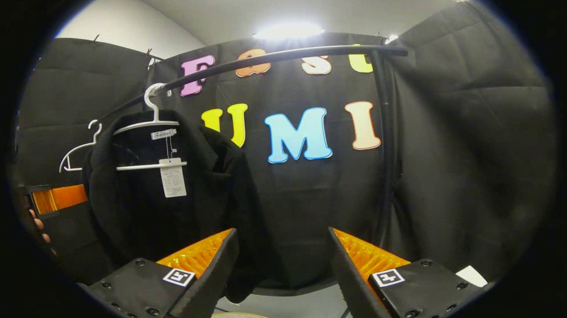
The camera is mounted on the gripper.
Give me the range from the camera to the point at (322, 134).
It's roughly 100.2 centimetres from the lens.

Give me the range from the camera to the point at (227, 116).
It's roughly 106.2 centimetres from the lens.

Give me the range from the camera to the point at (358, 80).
It's roughly 98.4 centimetres from the lens.

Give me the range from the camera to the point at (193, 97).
It's roughly 108.9 centimetres from the lens.

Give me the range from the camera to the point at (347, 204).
It's roughly 98.6 centimetres from the lens.

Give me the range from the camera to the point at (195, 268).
It's roughly 8.1 centimetres from the lens.

